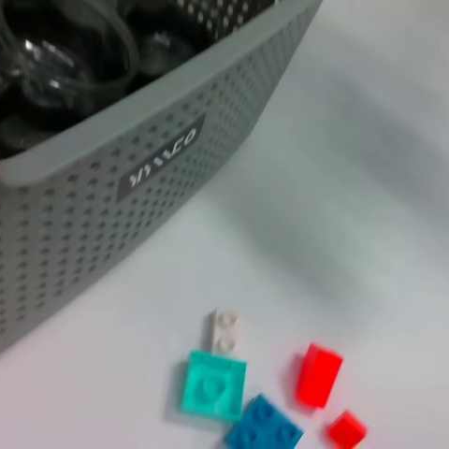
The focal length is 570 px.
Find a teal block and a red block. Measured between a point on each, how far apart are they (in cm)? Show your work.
Teal block: pixel (213, 383), depth ≈ 30.8 cm
Red block: pixel (320, 375), depth ≈ 32.2 cm
Difference in the image plane ≈ 5.9 cm
Depth difference = 32.2 - 30.8 = 1.4 cm
Straight-line distance = √(difference in the image plane² + depth difference²) = √(5.9² + 1.4²) = 6.1 cm
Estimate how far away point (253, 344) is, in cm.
33.6
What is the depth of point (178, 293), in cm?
33.7
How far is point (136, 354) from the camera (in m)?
0.31
